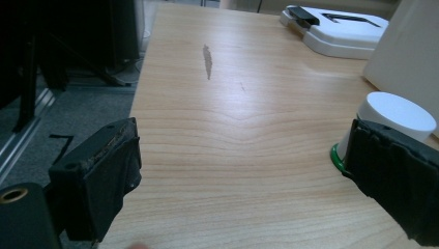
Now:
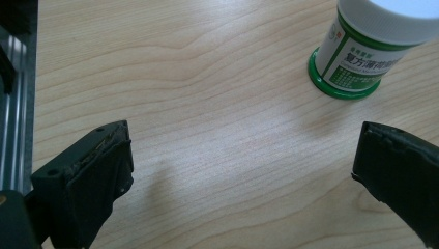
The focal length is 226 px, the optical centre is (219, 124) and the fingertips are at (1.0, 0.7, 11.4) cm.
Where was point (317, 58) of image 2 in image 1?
[338, 150]
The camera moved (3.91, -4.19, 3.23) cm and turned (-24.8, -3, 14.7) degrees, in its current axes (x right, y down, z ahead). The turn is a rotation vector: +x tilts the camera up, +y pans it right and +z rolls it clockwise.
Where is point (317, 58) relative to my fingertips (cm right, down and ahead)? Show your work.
In image 1: (338, 150)
Lens distortion: small
Without the rotation = (338, 150) rotated by (24.8, 3, -14.7) degrees = (353, 12)
Disparity in y = 12 - 58 = -46 px
Pixels from centre = 12 - 124 = -112 px
Depth = (focal length * move down - pixels from centre * move ahead) / disparity = (226 * (-4.19) - (-112) * 3.23) / (-46) = (-946.94 - (-361.76)) / (-46) = -585.18 / (-46) = 12.7 cm
Right of the camera = (x - centre x) * depth / focal length = (317 - 219) * 12.7 / 226 = 5.5 cm
Down from the camera = (y - centre y) * depth / focal length = (58 - 124) * 12.7 / 226 = -3.7 cm
Offset = (right, down, depth) - fingertips = (5.5, -3.7, 12.7) - (1.0, 0.7, 11.4) = (4.5, -4.4, 1.3) cm
If I closed now, would that point be between the fingertips? no
